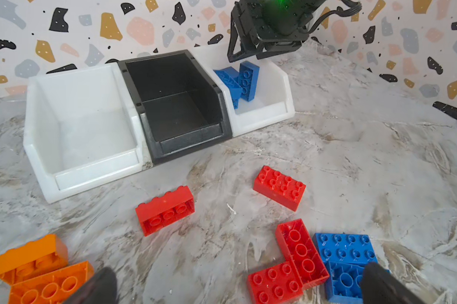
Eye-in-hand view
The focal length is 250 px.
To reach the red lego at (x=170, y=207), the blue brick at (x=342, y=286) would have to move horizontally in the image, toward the left.
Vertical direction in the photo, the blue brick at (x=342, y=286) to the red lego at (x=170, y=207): up.
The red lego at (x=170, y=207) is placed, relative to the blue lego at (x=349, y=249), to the left in this shot.
